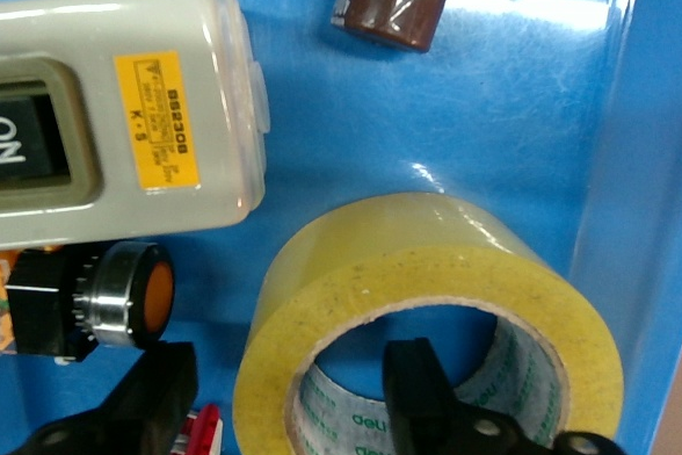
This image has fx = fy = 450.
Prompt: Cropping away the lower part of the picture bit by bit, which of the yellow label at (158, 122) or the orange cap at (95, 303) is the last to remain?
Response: the yellow label

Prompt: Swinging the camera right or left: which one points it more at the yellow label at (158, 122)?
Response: left

